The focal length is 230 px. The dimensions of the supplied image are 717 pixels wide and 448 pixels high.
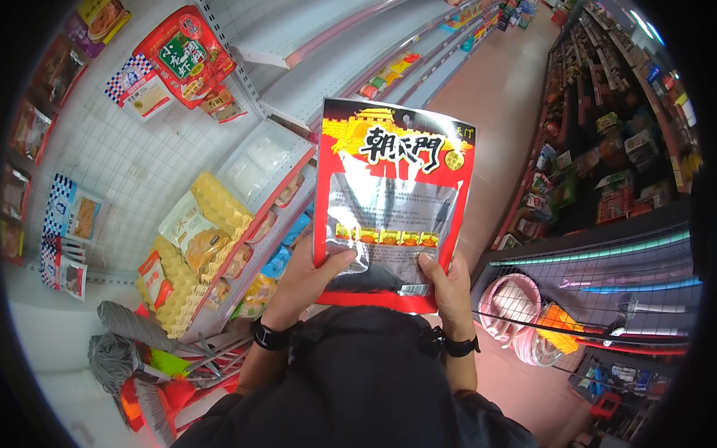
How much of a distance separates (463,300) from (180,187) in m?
0.980

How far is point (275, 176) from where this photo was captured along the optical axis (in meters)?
0.766

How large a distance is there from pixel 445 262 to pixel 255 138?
2.645 ft

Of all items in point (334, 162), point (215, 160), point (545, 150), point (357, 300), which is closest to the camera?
point (334, 162)

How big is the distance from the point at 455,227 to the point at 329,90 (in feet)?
2.189

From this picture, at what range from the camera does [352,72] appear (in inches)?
28.38

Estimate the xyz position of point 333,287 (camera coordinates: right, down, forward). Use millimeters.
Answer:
(-32, 82, 294)

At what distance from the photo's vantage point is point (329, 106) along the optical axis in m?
0.229

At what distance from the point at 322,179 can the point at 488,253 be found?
1358mm

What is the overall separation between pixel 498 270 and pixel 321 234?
1123 mm

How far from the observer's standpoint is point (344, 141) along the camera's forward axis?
24.7 centimetres

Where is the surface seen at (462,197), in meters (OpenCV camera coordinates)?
(0.131, -0.033, 0.270)

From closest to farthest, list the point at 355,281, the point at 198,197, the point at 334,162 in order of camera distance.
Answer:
the point at 334,162
the point at 355,281
the point at 198,197

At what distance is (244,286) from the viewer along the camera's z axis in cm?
96.5

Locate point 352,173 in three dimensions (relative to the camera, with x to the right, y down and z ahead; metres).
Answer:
(-0.007, -0.056, 0.258)

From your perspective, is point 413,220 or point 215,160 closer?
point 413,220

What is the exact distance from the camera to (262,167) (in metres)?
0.755

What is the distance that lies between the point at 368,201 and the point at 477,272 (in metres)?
1.276

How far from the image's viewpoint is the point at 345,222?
0.268 metres

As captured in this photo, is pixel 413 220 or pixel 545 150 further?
pixel 545 150

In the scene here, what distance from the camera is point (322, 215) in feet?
0.885

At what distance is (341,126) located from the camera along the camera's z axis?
240 millimetres

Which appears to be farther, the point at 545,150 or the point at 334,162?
the point at 545,150
